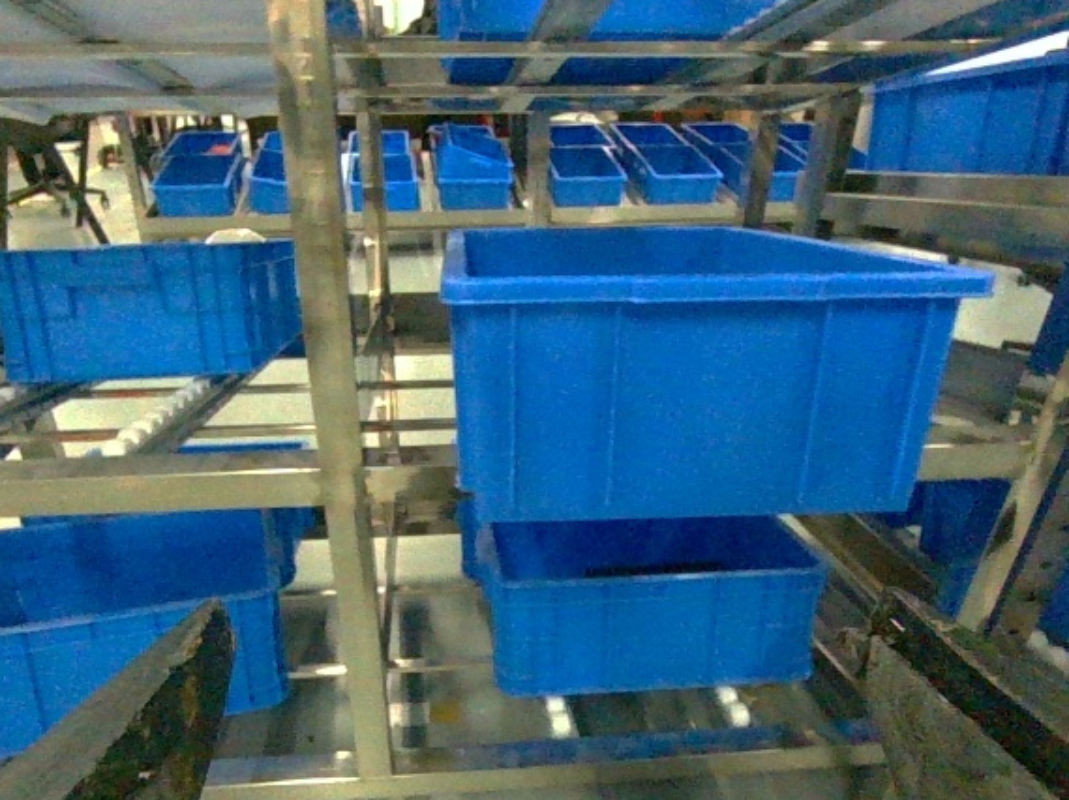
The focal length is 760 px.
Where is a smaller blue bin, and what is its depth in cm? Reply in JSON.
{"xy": [608, 607], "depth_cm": 94.0}
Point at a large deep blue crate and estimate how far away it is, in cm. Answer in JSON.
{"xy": [141, 310], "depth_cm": 91.5}
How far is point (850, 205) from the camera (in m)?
1.17
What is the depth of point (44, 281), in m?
0.89
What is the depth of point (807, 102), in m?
1.12
